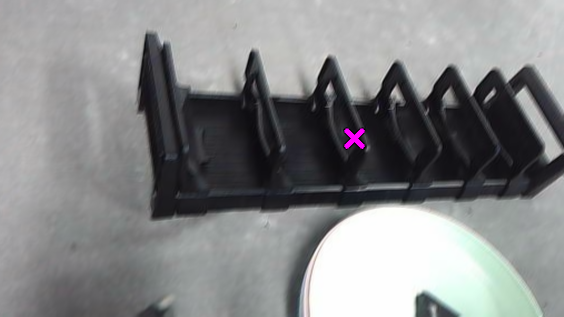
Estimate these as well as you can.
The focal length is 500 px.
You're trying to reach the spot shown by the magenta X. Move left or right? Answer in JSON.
{"value": "right"}
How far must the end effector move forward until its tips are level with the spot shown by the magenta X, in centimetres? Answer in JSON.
{"value_cm": 29.1}
